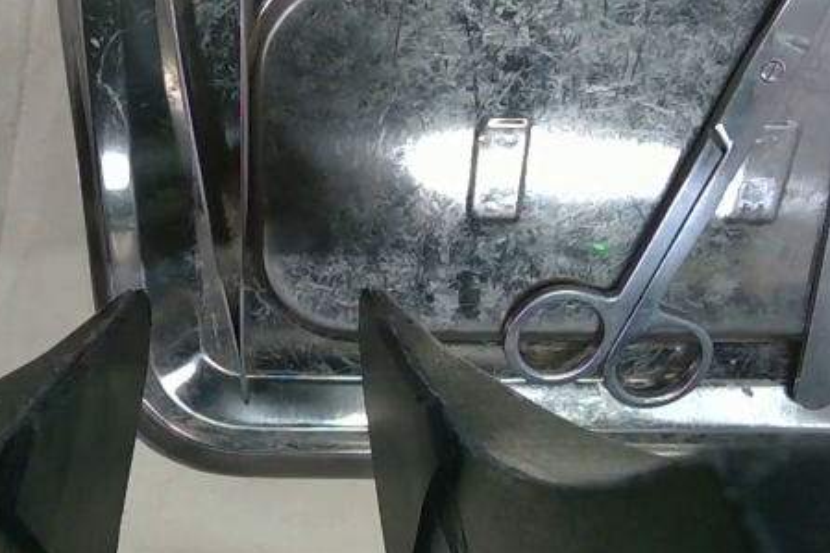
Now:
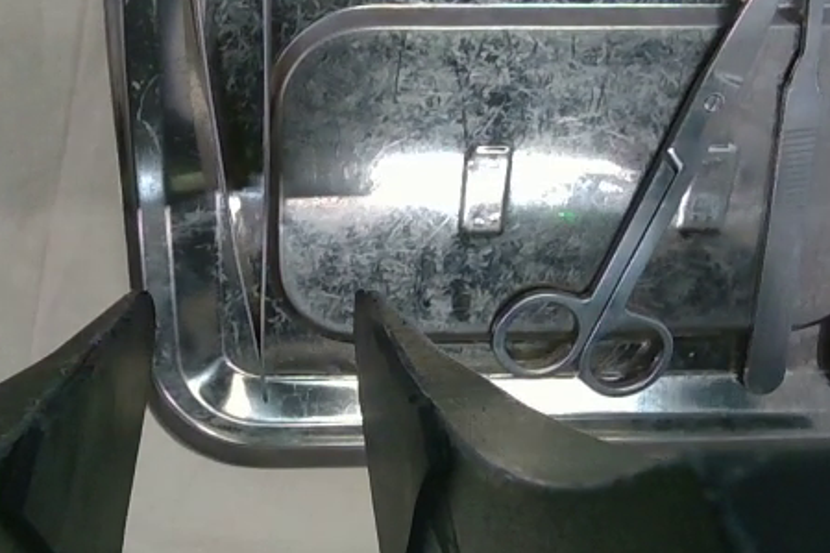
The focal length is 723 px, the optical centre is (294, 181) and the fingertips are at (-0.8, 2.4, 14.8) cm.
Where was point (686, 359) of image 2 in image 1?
[727, 367]
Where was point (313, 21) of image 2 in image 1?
out of view
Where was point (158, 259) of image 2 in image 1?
[125, 243]
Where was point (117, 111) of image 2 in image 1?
[72, 73]
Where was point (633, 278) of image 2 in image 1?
[668, 274]
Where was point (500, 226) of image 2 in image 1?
[515, 212]
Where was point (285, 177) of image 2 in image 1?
[267, 152]
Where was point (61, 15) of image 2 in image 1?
out of view
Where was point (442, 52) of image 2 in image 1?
[451, 7]
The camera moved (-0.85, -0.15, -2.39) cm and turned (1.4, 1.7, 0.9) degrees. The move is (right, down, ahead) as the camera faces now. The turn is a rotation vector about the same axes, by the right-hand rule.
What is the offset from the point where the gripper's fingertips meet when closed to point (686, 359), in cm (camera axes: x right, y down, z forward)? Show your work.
In image 1: (727, 367)
Lens distortion: small
Corrected for the turn = (727, 367) rotated by (-1.4, -1.7, -0.9) degrees = (704, 376)
Shift in x = 704 − 686 = 18 px
Pixels from centre = 704 − 294 = 410 px
Depth = (focal length × move right − pixels from centre × move ahead) ÷ shift = (723 × (-0.85) − 410 × (-2.39)) ÷ 18 = (-614.55 − (-979.9)) ÷ 18 = 365.35 ÷ 18 = 20.3 cm
Right of the camera = (x − centre x) × depth ÷ focal length = (686 − 294) × 20.3 ÷ 723 = 11.0 cm
Down from the camera = (y − centre y) × depth ÷ focal length = (359 − 181) × 20.3 ÷ 723 = 5.0 cm
Offset = (right, down, depth) − fingertips = (11.0, 5.0, 20.3) − (-0.8, 2.4, 14.8) = (11.8, 2.6, 5.5) cm
Between the fingers? no
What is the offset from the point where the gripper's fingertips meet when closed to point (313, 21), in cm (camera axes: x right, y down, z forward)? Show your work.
In image 1: out of view, so can't triangulate
Depth by eye ≈ 17.1 cm
Right of the camera = (x − centre x) × depth ÷ focal length = (313 − 294) × 17.1 ÷ 723 = 0.4 cm
Down from the camera = (y − centre y) × depth ÷ focal length = (21 − 181) × 17.1 ÷ 723 = -3.8 cm
Offset = (right, down, depth) − fingertips = (0.4, -3.8, 17.1) − (-0.8, 2.4, 14.8) = (1.2, -6.2, 2.3) cm
Between the fingers? no
